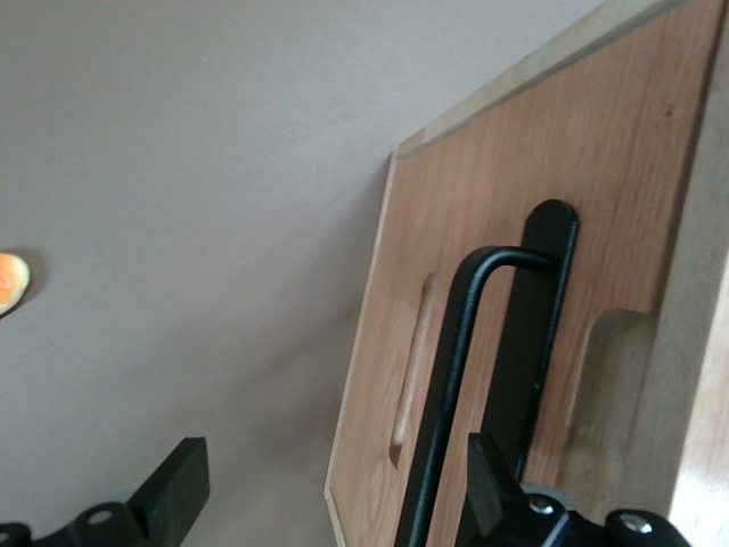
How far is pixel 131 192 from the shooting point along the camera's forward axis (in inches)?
14.07

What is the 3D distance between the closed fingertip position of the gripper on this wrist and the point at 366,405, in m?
0.185

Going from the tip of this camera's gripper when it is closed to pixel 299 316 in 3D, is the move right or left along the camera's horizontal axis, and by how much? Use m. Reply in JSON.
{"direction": "left", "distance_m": 0.049}

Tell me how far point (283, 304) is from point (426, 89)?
236 mm

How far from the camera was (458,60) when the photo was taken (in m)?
0.410

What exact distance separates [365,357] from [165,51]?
29.7 cm

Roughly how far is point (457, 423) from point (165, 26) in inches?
14.60

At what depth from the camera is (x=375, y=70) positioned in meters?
0.393

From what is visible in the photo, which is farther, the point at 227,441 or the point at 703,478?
the point at 227,441

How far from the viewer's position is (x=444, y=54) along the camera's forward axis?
0.406 m

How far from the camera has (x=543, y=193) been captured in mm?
176

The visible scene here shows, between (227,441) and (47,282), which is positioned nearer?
(47,282)

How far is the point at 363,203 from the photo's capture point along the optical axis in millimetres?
402

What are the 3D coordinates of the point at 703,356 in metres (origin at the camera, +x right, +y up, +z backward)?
(0.081, -0.018, -0.106)

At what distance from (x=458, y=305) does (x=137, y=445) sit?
1.128 feet

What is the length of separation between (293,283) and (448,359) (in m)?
0.260

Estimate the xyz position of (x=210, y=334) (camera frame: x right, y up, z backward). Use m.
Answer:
(-0.136, -0.047, -0.381)

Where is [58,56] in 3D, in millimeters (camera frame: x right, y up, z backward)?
(-238, 172, -339)

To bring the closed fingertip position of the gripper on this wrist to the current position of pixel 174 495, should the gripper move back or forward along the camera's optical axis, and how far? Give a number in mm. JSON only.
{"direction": "back", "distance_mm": 43}

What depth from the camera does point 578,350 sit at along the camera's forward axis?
143 mm

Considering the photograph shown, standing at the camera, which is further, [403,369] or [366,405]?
[366,405]

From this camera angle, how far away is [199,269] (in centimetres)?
37.4

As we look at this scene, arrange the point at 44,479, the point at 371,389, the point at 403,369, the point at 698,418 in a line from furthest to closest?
the point at 44,479 > the point at 371,389 > the point at 403,369 > the point at 698,418

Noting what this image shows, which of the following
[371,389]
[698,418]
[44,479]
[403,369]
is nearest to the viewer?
[698,418]

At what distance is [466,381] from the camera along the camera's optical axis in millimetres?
194

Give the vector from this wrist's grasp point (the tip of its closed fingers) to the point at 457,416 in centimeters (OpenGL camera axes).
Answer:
(5.1, -0.7, -2.9)

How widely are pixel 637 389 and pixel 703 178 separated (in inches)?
2.30
